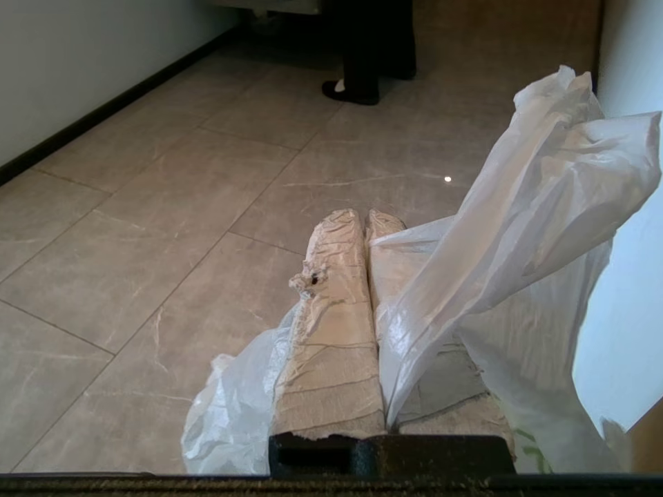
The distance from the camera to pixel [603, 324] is 70 cm.
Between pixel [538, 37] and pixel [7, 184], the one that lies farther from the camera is pixel [538, 37].
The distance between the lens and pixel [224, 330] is 94 cm.
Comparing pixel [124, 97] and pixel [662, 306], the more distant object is pixel [124, 97].
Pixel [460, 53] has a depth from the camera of 196 cm.
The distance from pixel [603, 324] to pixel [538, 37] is 186 cm.
